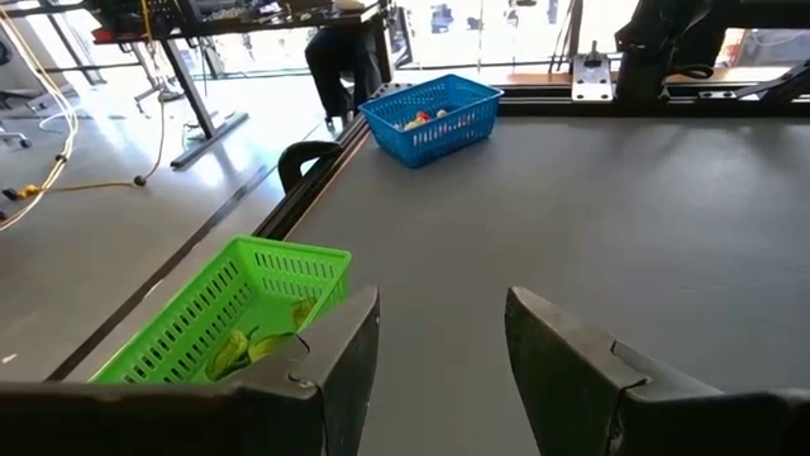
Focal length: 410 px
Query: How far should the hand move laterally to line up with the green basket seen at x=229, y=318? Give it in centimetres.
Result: Left 15.7 centimetres.
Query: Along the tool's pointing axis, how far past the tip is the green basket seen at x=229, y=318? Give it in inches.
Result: Approx. 7.5 inches.
